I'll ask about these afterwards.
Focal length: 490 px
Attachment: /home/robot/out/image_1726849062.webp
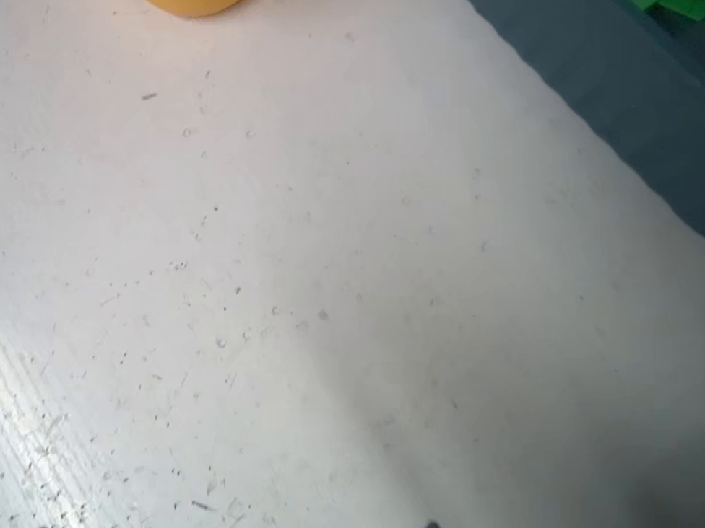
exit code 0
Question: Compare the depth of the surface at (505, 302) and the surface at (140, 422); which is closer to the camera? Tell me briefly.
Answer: Looks like the surface at (140, 422).

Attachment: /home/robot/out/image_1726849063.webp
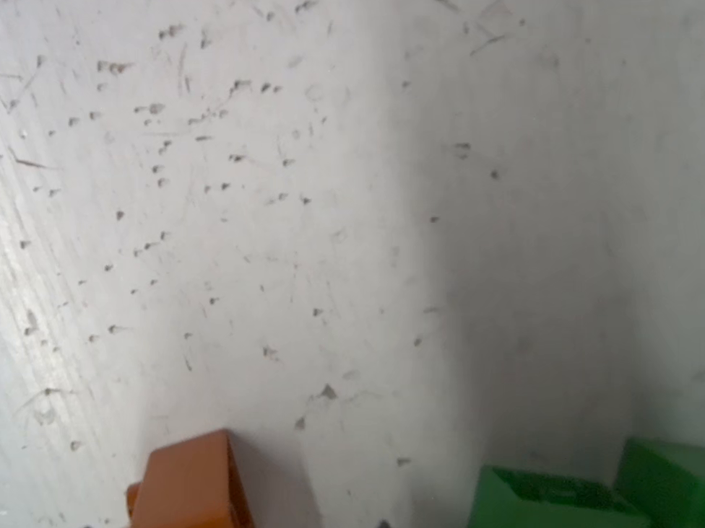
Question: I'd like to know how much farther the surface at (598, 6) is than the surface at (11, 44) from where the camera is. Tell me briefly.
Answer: Approximately 1.3 in.

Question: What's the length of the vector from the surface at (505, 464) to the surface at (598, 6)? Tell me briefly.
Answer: About 4.0 in.

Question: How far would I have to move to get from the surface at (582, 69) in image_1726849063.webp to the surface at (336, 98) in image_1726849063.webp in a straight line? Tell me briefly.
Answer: They're about 2.2 in apart.

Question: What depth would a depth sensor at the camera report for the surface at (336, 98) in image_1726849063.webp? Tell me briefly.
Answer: I'd estimate 4.3 in.

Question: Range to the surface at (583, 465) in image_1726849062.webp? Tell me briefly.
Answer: The camera is 9.0 in from the surface at (583, 465) in image_1726849062.webp.

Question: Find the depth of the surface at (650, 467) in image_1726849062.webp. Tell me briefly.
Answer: That's 9.2 in.

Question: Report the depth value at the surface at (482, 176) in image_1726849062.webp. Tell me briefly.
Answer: 9.9 in or so.

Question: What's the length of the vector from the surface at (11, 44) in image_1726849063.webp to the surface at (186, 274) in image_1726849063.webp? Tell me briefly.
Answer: 2.3 in

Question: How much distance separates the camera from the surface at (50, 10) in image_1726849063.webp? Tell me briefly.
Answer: Close to 3.6 in.

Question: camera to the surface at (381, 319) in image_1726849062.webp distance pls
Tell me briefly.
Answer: 9.1 in, roughly.

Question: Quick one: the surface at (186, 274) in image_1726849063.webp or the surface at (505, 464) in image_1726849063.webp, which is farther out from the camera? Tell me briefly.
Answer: Probably the surface at (505, 464) in image_1726849063.webp.

